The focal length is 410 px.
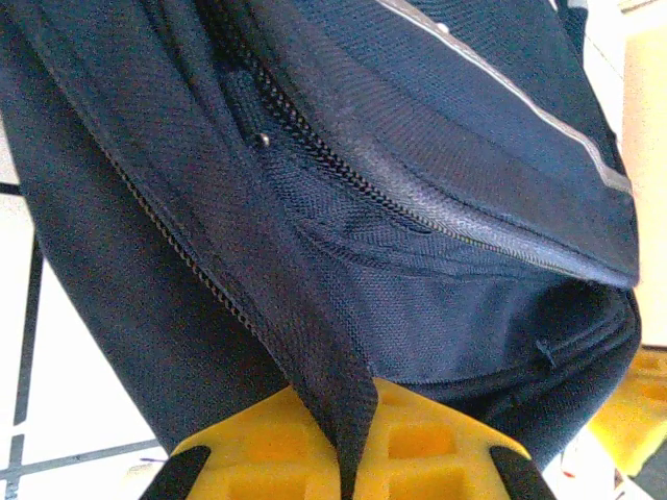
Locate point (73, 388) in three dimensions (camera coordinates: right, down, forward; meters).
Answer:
(-0.100, 0.052, 0.157)

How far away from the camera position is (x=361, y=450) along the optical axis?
0.205ft

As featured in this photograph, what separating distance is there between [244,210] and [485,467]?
0.059 meters

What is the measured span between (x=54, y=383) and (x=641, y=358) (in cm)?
24.2

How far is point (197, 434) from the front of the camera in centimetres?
6.7

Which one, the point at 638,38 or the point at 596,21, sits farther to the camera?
the point at 638,38

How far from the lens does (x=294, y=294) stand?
3.02 inches

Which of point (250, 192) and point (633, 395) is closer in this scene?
point (250, 192)

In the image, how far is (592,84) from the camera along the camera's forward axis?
534 mm

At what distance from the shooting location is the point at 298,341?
2.93 inches

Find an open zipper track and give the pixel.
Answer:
[313,141]

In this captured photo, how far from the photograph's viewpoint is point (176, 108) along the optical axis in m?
0.082

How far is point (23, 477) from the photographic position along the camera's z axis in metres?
0.148

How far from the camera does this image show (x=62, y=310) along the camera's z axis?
155 mm

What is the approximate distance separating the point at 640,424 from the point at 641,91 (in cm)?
69.0

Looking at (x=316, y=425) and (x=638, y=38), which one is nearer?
(x=316, y=425)

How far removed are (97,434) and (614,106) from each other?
71.7cm

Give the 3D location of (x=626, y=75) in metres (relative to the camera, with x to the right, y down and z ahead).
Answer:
(0.477, -0.285, 0.659)
